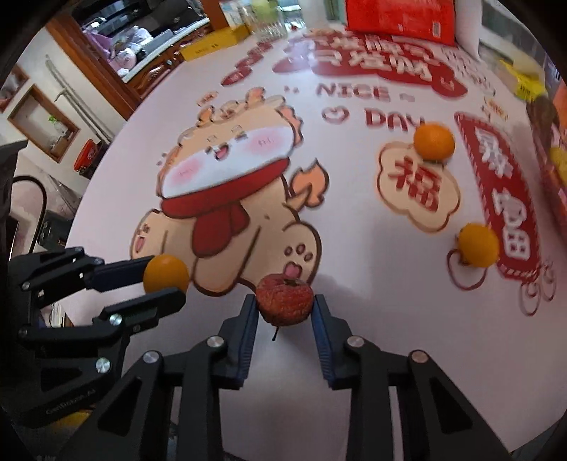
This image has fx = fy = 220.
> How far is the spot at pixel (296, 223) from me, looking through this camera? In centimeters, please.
It's about 16.7 centimeters away.
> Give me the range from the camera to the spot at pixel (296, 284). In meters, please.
Somewhere near 0.115 meters.
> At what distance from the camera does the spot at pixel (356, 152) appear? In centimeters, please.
About 17.7 centimeters.
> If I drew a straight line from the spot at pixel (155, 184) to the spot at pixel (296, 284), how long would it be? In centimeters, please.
22.4 centimeters
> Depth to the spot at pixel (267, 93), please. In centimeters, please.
Estimated at 24.1 centimeters.
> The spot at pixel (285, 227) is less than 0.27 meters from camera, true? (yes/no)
yes
